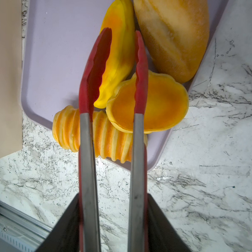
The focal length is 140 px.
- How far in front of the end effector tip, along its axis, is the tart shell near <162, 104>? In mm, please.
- 84 millimeters
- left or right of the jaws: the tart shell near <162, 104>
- Right
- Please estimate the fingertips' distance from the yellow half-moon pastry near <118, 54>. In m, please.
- 0.137 meters
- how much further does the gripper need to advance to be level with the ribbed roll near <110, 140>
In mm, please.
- 97 millimeters
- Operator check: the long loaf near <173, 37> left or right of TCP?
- Right
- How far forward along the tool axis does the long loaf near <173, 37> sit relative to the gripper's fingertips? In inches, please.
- 4.0 inches
